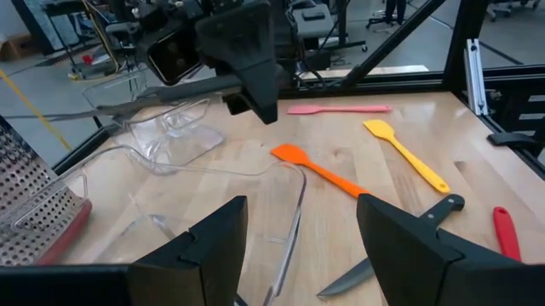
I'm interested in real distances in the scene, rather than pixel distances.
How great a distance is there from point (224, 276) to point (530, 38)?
4.229 meters

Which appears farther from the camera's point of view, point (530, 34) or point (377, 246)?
point (530, 34)

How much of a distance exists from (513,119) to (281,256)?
0.610 m

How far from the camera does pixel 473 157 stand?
1.303 ft

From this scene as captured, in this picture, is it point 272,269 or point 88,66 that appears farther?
point 88,66

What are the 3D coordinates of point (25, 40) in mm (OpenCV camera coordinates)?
(-3876, -1804, 4253)

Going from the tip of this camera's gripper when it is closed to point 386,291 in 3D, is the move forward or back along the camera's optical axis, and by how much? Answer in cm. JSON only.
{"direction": "back", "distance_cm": 2.5}

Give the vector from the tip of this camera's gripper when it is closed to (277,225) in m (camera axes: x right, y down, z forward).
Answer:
(-0.007, 0.065, 0.224)

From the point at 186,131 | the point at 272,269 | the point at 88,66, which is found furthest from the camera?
the point at 88,66

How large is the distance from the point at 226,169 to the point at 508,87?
591mm

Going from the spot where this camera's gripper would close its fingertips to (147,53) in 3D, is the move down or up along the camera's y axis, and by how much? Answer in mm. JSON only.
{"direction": "up", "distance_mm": 102}

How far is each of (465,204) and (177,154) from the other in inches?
17.16

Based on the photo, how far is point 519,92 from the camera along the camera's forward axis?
55.9 centimetres

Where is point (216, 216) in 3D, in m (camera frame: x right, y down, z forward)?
(-0.018, 0.019, 0.086)

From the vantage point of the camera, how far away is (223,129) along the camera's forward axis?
1.783ft

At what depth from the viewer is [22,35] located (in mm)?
4215

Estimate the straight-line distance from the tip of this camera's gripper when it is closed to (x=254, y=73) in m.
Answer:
0.123

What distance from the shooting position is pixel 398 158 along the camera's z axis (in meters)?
0.414

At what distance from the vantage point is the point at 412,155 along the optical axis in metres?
0.407

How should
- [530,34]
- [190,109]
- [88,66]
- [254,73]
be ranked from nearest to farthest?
[254,73] < [190,109] < [530,34] < [88,66]

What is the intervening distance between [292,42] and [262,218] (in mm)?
391

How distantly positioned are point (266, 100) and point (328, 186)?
0.215 meters

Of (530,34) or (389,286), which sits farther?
(530,34)

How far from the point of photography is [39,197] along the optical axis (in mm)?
310

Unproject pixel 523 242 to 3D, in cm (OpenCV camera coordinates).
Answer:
(25.4, 8.8, 28.0)

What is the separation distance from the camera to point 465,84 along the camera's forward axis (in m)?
0.553

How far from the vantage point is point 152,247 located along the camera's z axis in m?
0.325
